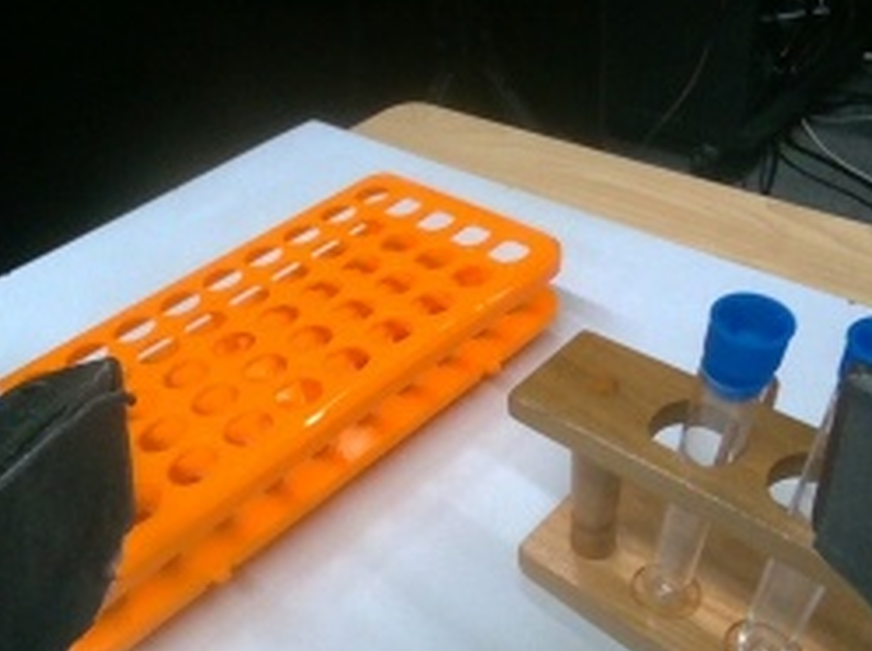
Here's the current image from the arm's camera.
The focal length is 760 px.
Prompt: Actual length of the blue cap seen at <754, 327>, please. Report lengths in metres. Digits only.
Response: 0.022

